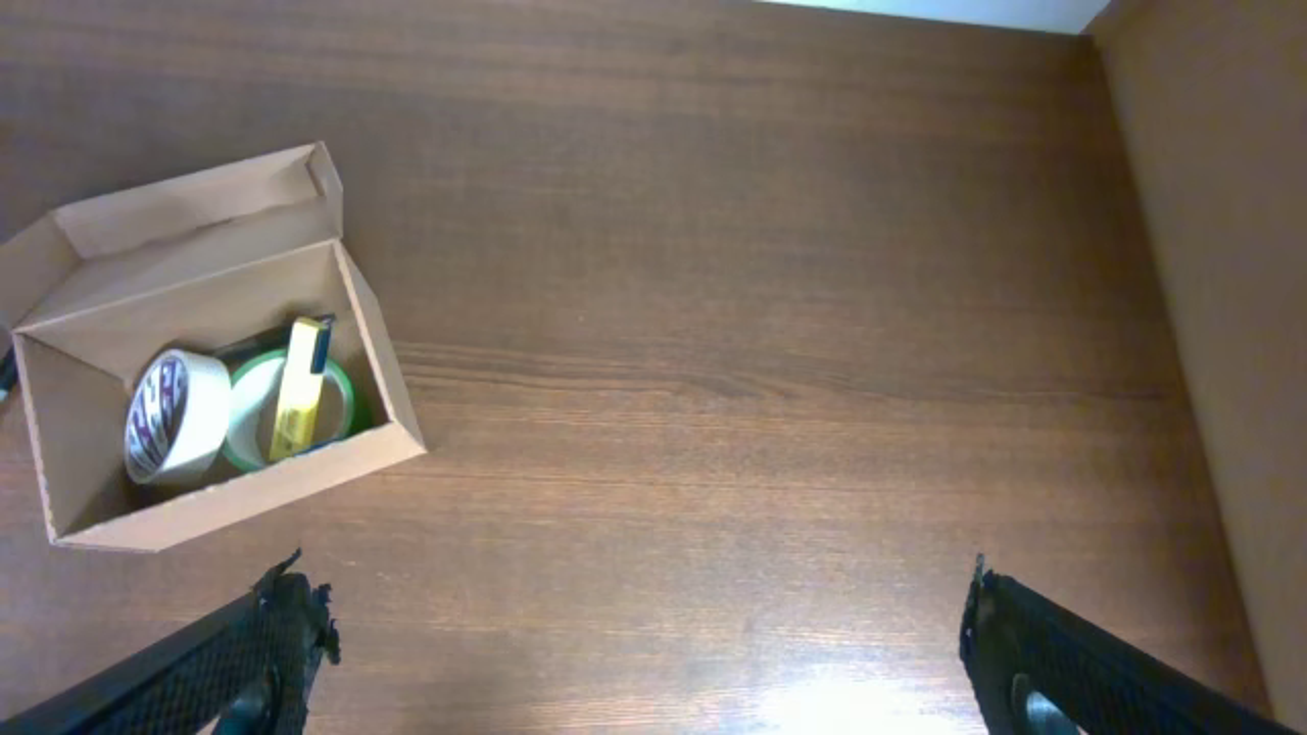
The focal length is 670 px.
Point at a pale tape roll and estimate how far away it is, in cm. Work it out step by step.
Location: (178, 409)
Edges: (168, 483), (186, 351)
Size in the image = sqrt((186 - 168)**2 + (483 - 351)**2) = 133 px
Real size ~ 8.6 cm
Distance = focal length * real size / size in the image = 670 * 8.6 / 133 = 43.3 cm
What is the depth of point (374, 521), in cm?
47.7
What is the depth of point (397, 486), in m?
0.486
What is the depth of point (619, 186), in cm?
58.9
